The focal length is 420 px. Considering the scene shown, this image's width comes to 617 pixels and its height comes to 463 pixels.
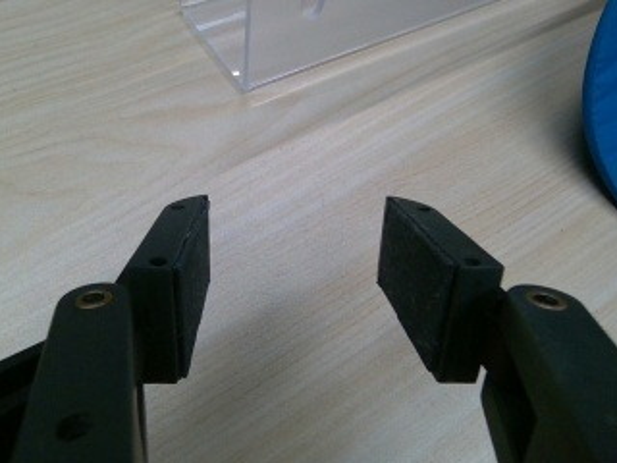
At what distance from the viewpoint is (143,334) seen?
2.96 inches

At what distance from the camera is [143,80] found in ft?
0.568

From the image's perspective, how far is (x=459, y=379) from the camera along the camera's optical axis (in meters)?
0.087

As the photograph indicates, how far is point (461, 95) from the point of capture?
0.652 feet

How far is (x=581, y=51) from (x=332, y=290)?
0.641ft

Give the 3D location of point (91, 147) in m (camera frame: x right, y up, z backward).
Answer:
(-0.083, 0.032, -0.153)

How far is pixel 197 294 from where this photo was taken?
9.0cm

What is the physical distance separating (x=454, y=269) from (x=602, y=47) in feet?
0.517

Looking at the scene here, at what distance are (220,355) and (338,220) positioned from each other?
0.063 m

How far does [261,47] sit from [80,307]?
0.420 ft

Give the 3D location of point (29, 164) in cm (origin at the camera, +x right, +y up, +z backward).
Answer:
(-10.3, 2.5, -14.5)

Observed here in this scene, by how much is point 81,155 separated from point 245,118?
6.6 centimetres

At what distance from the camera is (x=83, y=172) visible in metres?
0.147

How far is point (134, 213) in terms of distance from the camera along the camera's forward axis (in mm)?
142

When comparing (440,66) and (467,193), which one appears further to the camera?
(440,66)

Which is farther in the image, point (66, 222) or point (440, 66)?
point (440, 66)

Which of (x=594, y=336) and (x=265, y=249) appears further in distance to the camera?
(x=265, y=249)

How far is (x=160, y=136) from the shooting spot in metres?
0.161

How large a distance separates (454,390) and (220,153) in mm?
115

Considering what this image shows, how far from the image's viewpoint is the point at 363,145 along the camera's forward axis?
174 millimetres

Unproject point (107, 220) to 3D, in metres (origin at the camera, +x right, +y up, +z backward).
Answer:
(-0.070, 0.004, -0.139)

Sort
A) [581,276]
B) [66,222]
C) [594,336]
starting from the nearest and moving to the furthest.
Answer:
[594,336] → [66,222] → [581,276]

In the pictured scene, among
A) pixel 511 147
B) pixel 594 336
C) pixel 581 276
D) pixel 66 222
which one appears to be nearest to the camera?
pixel 594 336
